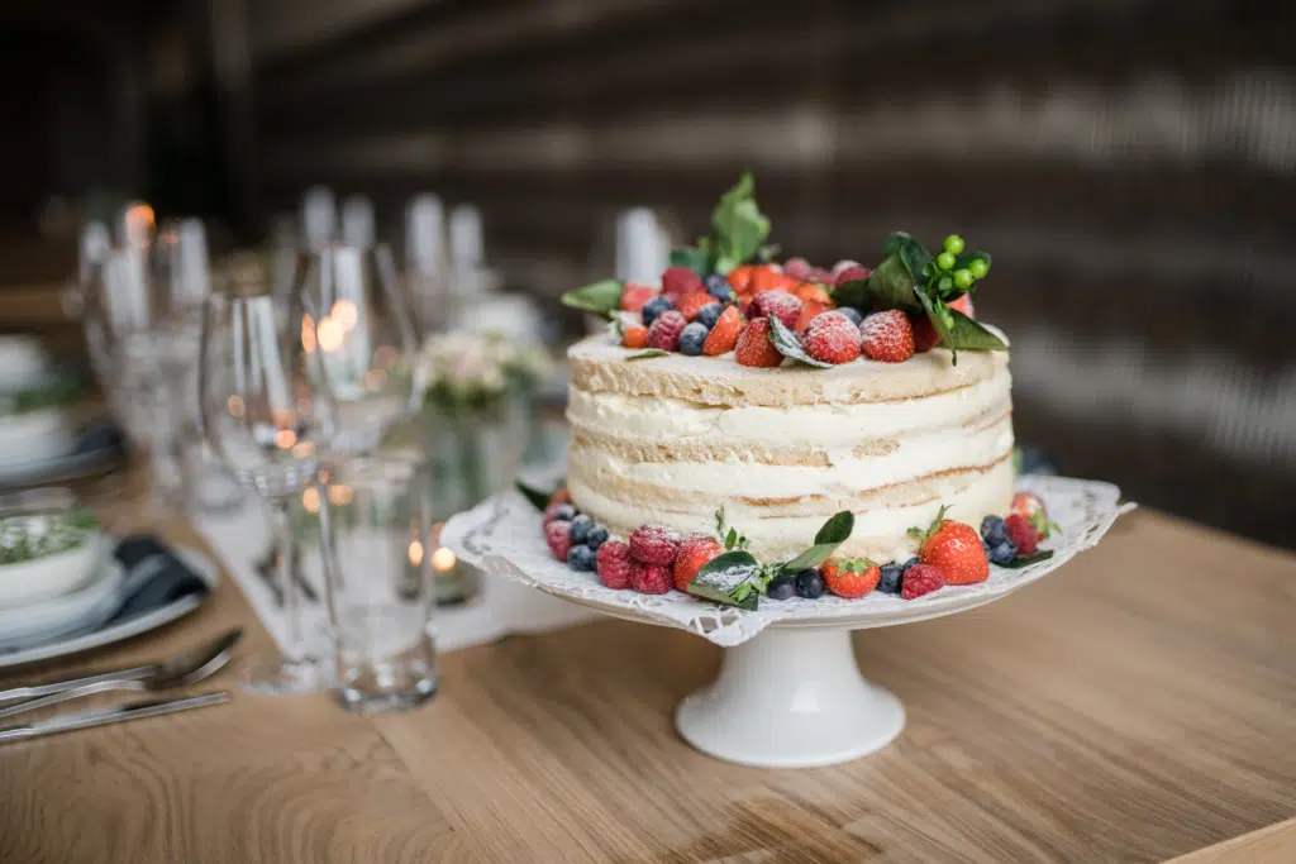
How far does the camera sit from the wine glass at [265, 439]?
Answer:
About 37.0 inches
Tell me the distance from the viewpoint to the white pedestal cake stand at [778, 644].
Answer:
About 34.8 inches
Given the layered cake at [792, 425] and the tumbler glass at [381, 583], return the one farther from the camera.
Answer:
The tumbler glass
From the camera's point of view, which is nearer: the surface at [843, 487] or the small flower arrangement at [477, 370]?
Answer:
The surface at [843, 487]
Camera distance of the surface at [319, 685]?
Answer:
About 37.2 inches
How far does the layered cake at [792, 425] sit from the small flower arrangement at [477, 370]?
Answer:
About 14.6 inches
Find the distance between the surface at [391, 714] and the camera.
Answer:
About 36.0 inches
